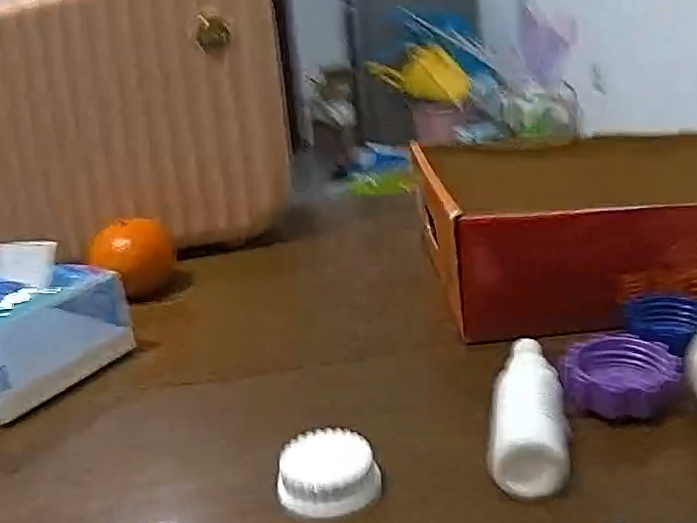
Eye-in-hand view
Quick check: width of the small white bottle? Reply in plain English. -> For the small white bottle, the width is 1.1 in.
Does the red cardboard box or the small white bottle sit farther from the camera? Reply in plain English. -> Of the red cardboard box and the small white bottle, the one with the larger depth is the red cardboard box.
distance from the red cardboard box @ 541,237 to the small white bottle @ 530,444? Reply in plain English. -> The straight-line distance between the red cardboard box @ 541,237 and the small white bottle @ 530,444 is 5.5 in.
